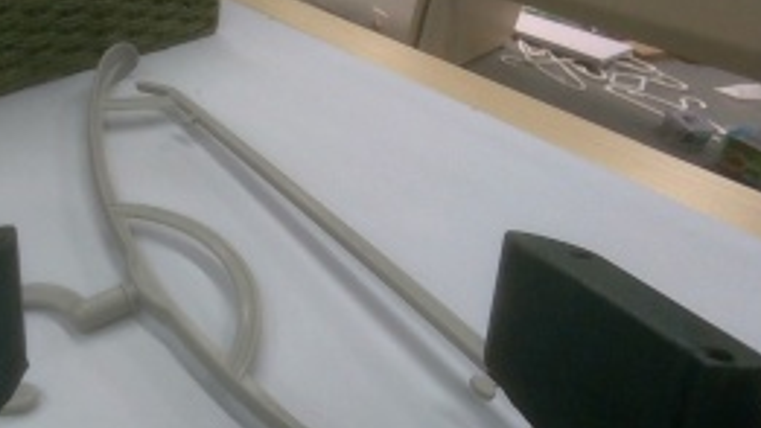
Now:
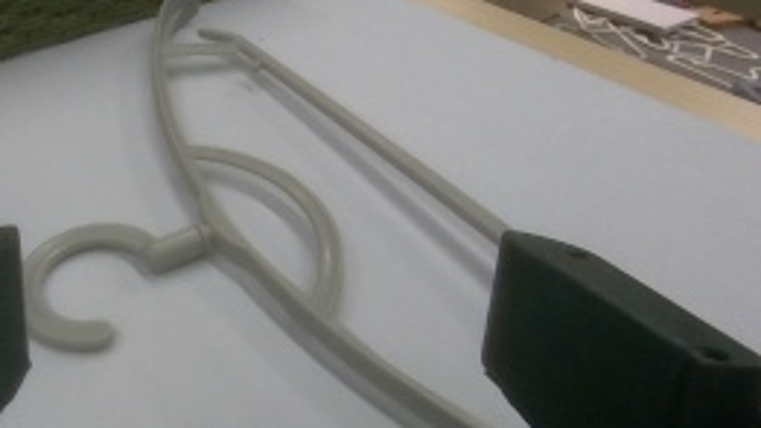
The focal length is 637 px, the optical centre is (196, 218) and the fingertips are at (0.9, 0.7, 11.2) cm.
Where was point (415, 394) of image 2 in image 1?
out of view
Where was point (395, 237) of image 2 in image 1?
[314, 294]
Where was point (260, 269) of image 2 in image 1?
[182, 328]
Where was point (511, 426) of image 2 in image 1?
out of view
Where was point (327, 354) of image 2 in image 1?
[244, 413]
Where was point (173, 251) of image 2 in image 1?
[99, 311]
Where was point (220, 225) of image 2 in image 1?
[144, 284]
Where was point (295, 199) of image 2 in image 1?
[219, 257]
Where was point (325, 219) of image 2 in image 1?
[246, 278]
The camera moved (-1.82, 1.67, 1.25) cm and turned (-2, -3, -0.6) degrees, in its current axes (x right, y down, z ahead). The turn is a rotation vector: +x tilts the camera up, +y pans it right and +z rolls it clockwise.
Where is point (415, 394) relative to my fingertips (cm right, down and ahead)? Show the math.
In image 1: out of view, so can't triangulate
Estimated depth ≈ 21.1 cm
Right of the camera = (x - centre x) · depth / focal length = (415 - 196) · 21.1 / 637 = 7.3 cm
Down from the camera = (y - centre y) · depth / focal length = (394 - 218) · 21.1 / 637 = 5.8 cm
From the fingertips = (right, down, depth) - fingertips = (7.3, 5.8, 21.1) - (0.9, 0.7, 11.2) = (6.4, 5.1, 9.9) cm
Between the fingers? no
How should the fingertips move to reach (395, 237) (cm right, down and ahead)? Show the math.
In image 1: (314, 294)
Lens distortion: small
Corrected for the turn = (314, 294) rotated by (2, 3, 0.6) degrees = (348, 274)
Disparity in x = 348 - 395 = -47 px
Pixels from centre = 348 - 196 = 152 px
Depth = (focal length · move right - pixels from centre · move ahead) / disparity = (637 · (-1.82) - 152 · 1.25) / (-47) = (-1159.34 - 190) / (-47) = -1349.34 / (-47) = 28.7 cm
Right of the camera = (x - centre x) · depth / focal length = (395 - 196) · 28.7 / 637 = 9.0 cm
Down from the camera = (y - centre y) · depth / focal length = (237 - 218) · 28.7 / 637 = 0.9 cm
From the fingertips = (right, down, depth) - fingertips = (9.0, 0.9, 28.7) - (0.9, 0.7, 11.2) = (8.1, 0.2, 17.5) cm
Between the fingers? no
